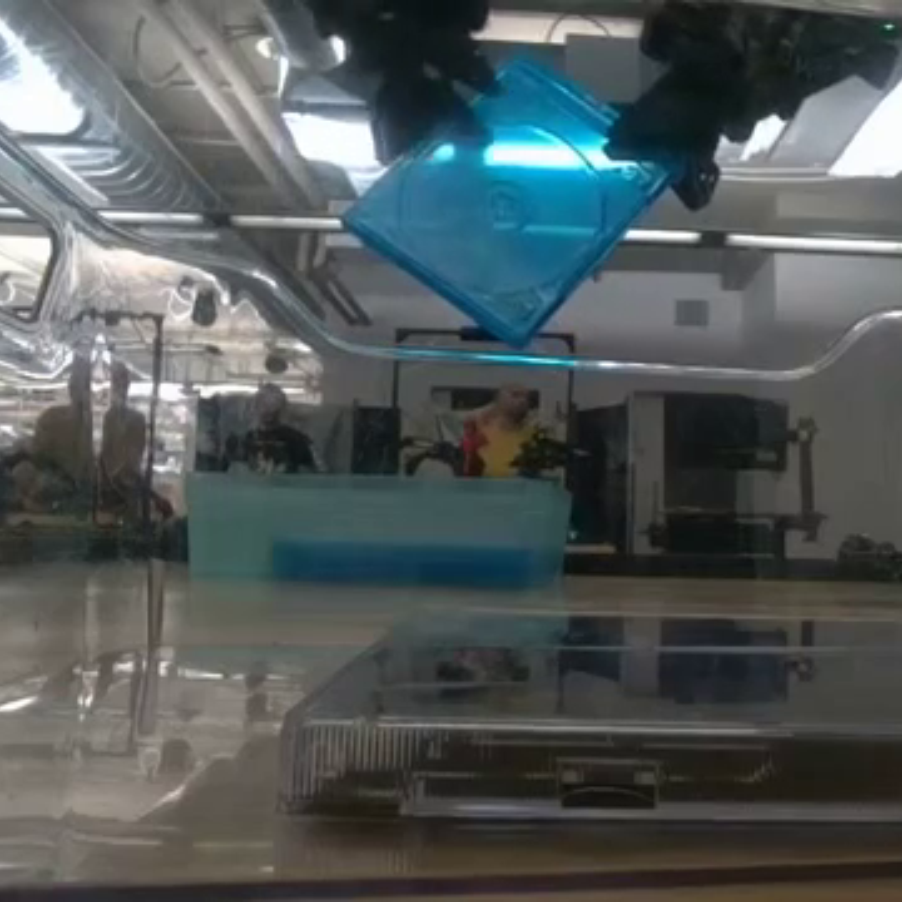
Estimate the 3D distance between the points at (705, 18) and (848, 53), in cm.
10.2
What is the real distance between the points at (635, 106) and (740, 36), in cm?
7.3
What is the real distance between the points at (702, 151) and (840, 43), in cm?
11.7
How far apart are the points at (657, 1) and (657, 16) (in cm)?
1.1
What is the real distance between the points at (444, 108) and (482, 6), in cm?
9.0
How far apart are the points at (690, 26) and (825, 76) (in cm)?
9.8
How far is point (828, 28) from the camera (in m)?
0.541
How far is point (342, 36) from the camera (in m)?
0.540
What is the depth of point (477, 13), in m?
0.578
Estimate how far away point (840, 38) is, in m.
0.545
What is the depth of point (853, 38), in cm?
54.9
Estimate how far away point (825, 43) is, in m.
0.541
